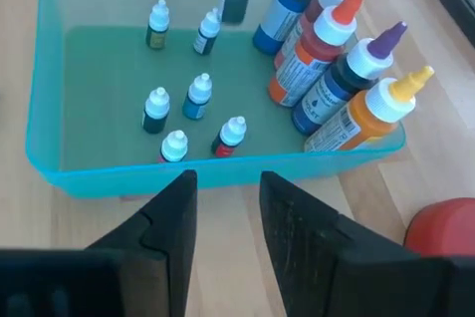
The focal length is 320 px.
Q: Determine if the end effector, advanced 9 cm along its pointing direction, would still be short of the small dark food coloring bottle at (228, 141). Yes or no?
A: Yes
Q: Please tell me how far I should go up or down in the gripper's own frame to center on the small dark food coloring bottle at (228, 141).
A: Go 3.2 cm down.
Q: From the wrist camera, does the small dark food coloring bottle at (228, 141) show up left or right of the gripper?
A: The small dark food coloring bottle at (228, 141)? right.
